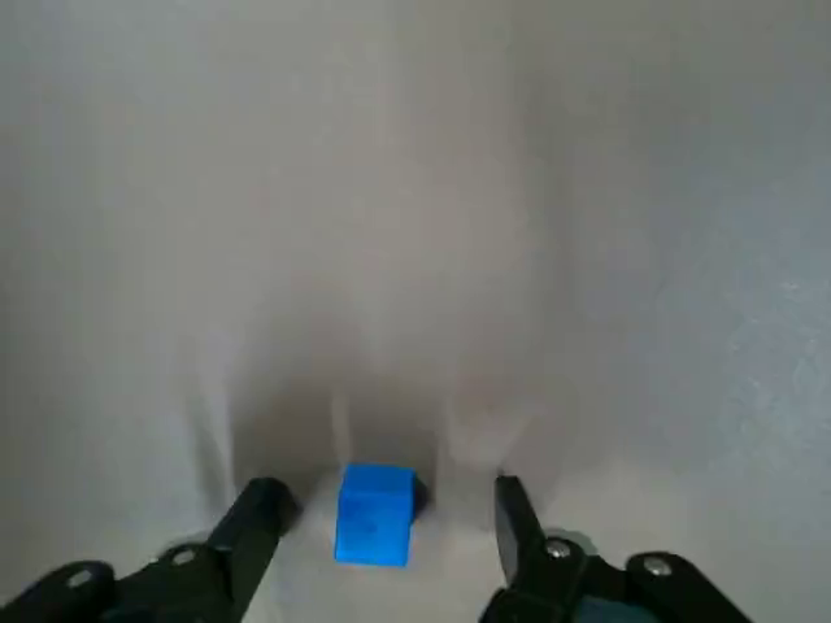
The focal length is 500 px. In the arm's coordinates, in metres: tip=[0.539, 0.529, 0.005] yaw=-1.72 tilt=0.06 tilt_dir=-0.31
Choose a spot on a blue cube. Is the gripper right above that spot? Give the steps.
Blue cube: at (375, 515)
Spot straight below the gripper: (389, 489)
Gap right in the picture ~ -0.003 m
Gap up in the picture ~ 0.004 m
Picture right, in the arm's axes = (cos(yaw), sin(yaw)) = (cos(-1.72), sin(-1.72)) = (-0.149, -0.989)
Picture up, in the arm's axes = (-sin(yaw), cos(yaw)) = (0.989, -0.149)
Move = gap right * picture right + gap up * picture up = -0.003 * (-0.149, -0.989) + 0.004 * (0.989, -0.149) = (0.004, 0.002) m
Target = tip + move = (0.539, 0.529) + (0.004, 0.002) = (0.543, 0.531) m
Distance to move = sqrt(0.004**2 + 0.002**2) = 0.004 m
Lined up (within 0.02 m)? 0.004 < 0.02, so yes
